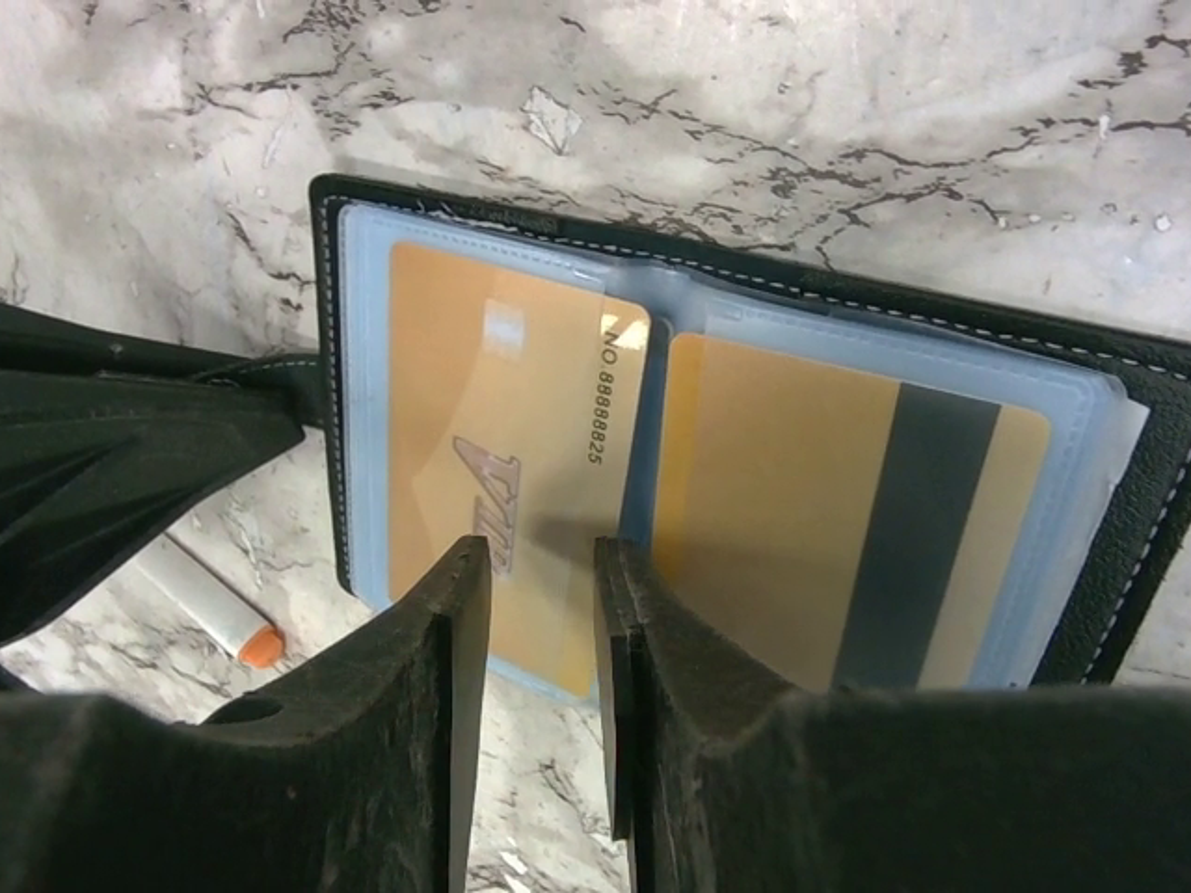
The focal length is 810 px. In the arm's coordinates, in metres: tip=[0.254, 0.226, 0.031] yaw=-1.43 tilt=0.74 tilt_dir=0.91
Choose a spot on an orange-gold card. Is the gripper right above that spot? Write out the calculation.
Orange-gold card: at (518, 348)
Spot straight below the gripper: (572, 530)
Error right in the picture ≈ -0.011 m
Error up in the picture ≈ 0.035 m
Picture right, in the arm's axes = (cos(yaw), sin(yaw)) = (cos(-1.43), sin(-1.43)) = (0.140, -0.990)
Picture up, in the arm's axes = (-sin(yaw), cos(yaw)) = (0.990, 0.140)
Move = error right × picture right + error up × picture up = -0.011 × (0.140, -0.990) + 0.035 × (0.990, 0.140) = (0.033, 0.016) m
Goal = tip + move = (0.254, 0.226) + (0.033, 0.016) = (0.287, 0.242) m
Distance to move = √(0.033² + 0.016²) = 0.037 m
Lined up (within 0.02 m)? 0.037 ≥ 0.02, so no
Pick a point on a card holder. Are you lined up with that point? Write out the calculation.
Card holder: at (1124, 400)
Spot straight below the gripper: (572, 530)
Error right in the picture ≈ 0.083 m
Error up in the picture ≈ 0.039 m
Picture right, in the arm's axes = (cos(yaw), sin(yaw)) = (cos(-1.43), sin(-1.43)) = (0.140, -0.990)
Picture up, in the arm's axes = (-sin(yaw), cos(yaw)) = (0.990, 0.140)
Move = error right × picture right + error up × picture up = 0.083 × (0.140, -0.990) + 0.039 × (0.990, 0.140) = (0.050, -0.077) m
Goal = tip + move = (0.254, 0.226) + (0.050, -0.077) = (0.304, 0.149) m
Distance to move = √(0.050² + (-0.077)²) = 0.092 m
Lined up (within 0.02 m)? 0.092 ≥ 0.02, so no
